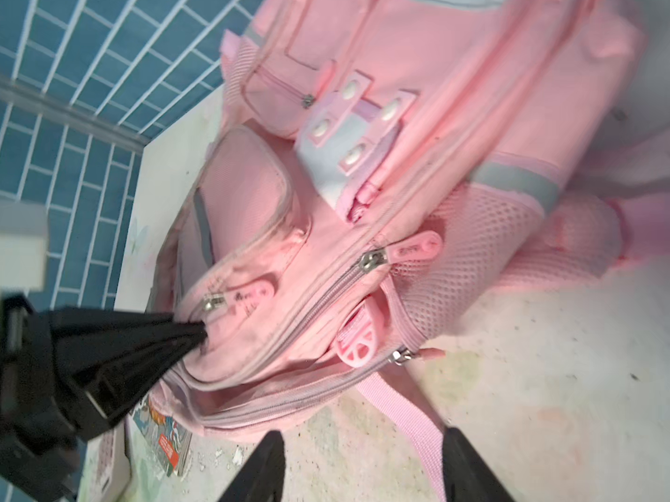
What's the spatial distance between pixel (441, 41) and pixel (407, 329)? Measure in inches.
about 5.6 inches
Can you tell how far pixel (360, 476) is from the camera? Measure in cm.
about 22.5 centimeters
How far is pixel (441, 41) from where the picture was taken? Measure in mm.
about 170 millimeters
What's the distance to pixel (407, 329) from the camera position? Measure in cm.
about 14.8 centimeters
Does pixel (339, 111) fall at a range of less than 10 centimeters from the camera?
no
